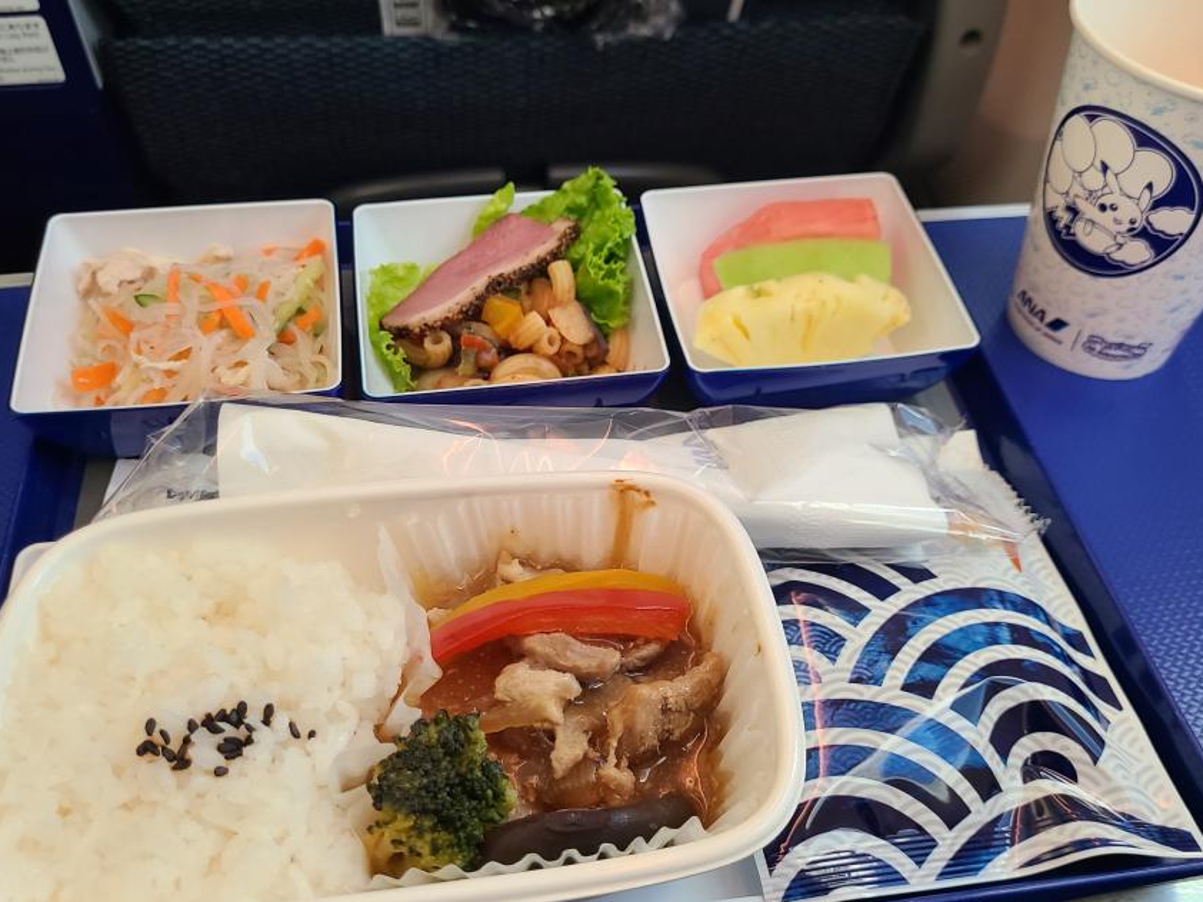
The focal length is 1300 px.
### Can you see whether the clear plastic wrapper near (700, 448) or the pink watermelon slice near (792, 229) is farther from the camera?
The pink watermelon slice.

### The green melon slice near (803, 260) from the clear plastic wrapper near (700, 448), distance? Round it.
Approximately 8cm.

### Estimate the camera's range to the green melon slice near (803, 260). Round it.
Approximately 37cm.

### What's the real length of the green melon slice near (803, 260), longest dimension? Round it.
Approximately 5cm.

